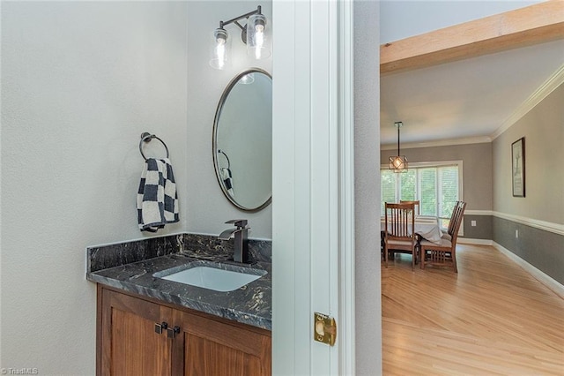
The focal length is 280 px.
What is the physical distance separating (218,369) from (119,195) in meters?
0.96

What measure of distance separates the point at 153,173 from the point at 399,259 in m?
4.37

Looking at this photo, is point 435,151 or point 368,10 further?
point 435,151

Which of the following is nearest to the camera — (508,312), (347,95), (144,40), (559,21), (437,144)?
(347,95)

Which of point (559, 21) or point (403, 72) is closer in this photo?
point (559, 21)

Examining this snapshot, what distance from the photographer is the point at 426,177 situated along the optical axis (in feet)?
21.8

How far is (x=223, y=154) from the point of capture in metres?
1.64

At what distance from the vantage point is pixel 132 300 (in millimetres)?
1121

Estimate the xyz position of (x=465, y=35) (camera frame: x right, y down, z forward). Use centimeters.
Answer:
(132, -109, 201)

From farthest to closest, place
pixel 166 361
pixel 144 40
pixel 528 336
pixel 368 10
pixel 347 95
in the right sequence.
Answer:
1. pixel 528 336
2. pixel 144 40
3. pixel 166 361
4. pixel 368 10
5. pixel 347 95

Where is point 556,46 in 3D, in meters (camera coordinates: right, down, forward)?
(2.42, -1.25, 2.47)

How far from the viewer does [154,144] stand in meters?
1.58

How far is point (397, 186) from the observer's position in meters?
6.97

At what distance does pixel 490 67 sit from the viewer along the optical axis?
2.83m

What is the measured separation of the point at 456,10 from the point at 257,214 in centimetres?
210

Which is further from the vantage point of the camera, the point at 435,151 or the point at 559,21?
the point at 435,151

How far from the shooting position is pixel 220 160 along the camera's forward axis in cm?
165

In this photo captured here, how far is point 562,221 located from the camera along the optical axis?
9.85 ft

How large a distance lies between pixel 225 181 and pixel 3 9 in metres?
1.11

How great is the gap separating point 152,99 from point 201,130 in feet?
1.02

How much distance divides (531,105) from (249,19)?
421cm

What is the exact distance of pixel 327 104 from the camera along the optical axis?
553 mm

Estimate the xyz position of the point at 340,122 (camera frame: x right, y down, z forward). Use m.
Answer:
(0.12, -0.13, 0.55)
